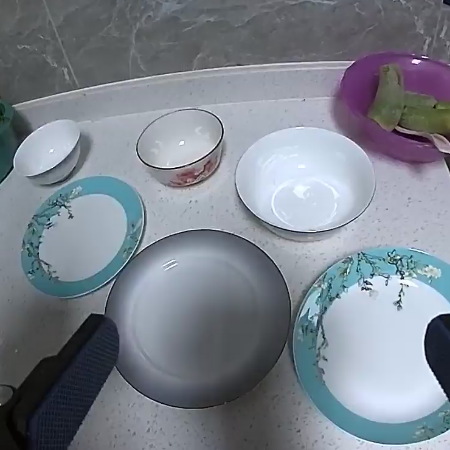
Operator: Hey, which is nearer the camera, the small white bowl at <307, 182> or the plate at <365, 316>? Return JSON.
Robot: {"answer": "plate"}
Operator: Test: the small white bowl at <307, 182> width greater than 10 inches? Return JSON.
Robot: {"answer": false}
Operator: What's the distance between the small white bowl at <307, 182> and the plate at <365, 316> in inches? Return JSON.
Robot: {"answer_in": 7.7}
